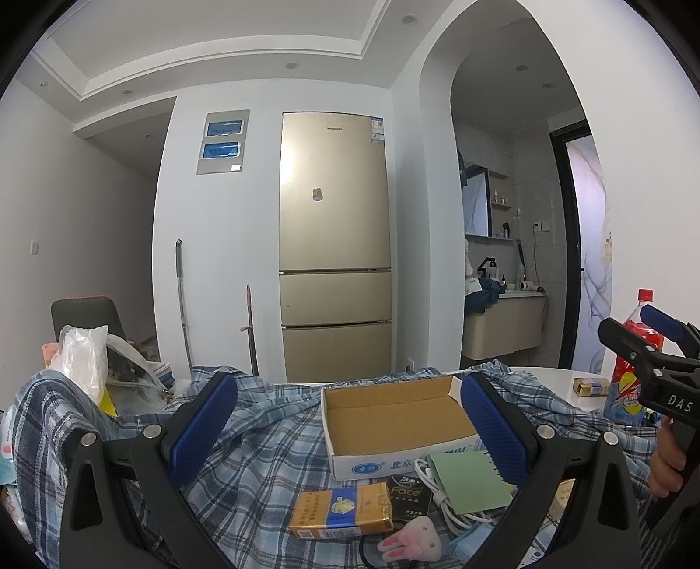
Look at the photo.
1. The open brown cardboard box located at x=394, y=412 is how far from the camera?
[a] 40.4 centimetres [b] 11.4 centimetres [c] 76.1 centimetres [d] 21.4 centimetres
a
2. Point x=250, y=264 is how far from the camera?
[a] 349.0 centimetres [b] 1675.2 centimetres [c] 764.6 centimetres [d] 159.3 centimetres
d
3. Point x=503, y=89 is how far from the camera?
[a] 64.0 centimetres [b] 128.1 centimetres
b
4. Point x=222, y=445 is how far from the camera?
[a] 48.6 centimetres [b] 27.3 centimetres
b
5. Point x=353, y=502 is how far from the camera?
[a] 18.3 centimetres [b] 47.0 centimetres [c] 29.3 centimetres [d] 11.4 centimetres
a
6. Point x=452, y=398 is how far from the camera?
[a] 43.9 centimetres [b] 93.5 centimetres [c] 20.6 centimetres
a
